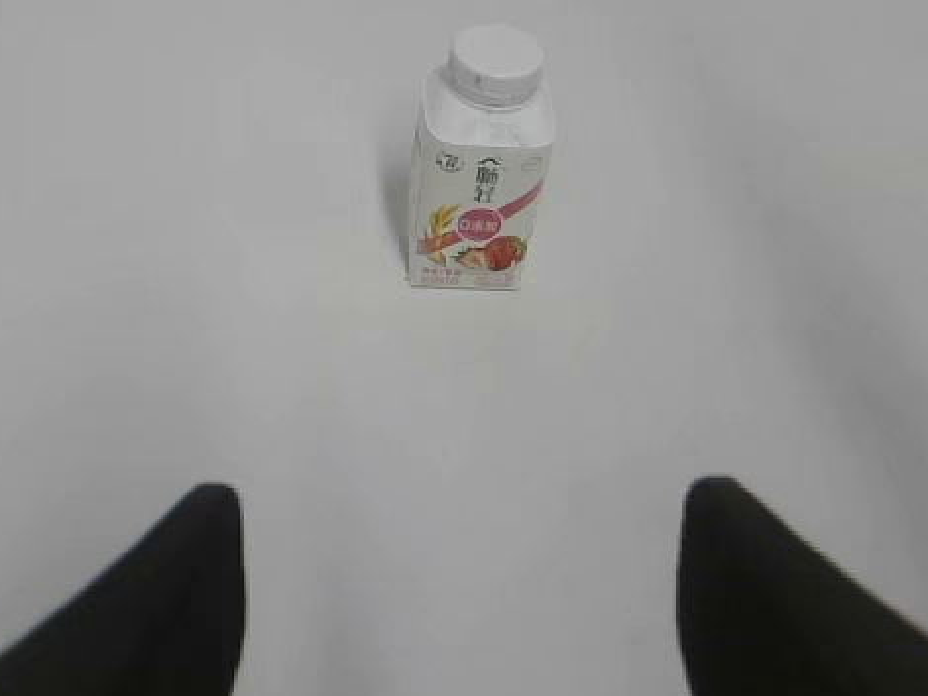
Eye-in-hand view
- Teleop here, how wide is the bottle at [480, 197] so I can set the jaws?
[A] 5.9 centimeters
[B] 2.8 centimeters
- [A] 5.9 centimeters
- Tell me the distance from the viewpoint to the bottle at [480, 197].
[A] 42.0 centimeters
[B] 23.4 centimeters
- [A] 42.0 centimeters
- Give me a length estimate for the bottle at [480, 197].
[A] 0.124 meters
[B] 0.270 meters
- [A] 0.124 meters
